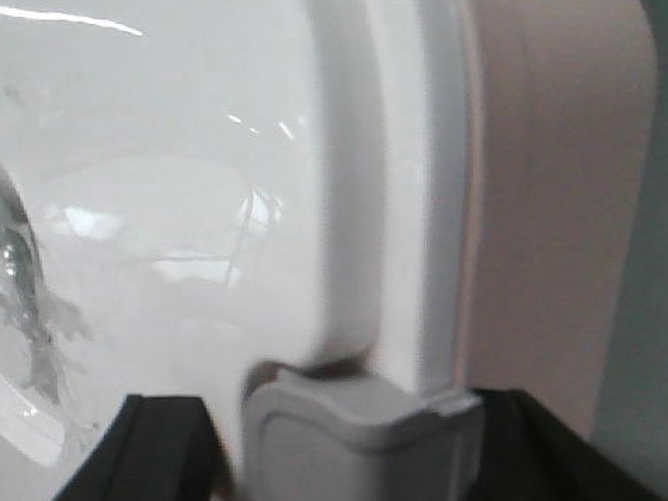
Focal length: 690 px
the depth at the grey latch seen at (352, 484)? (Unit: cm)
8.6 cm.
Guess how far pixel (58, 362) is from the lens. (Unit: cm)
16.3 cm.
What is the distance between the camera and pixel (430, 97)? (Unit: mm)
85 mm.
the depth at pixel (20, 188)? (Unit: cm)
13.8 cm.
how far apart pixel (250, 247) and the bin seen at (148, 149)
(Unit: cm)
2.5 cm.
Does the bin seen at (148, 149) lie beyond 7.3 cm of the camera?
Yes.
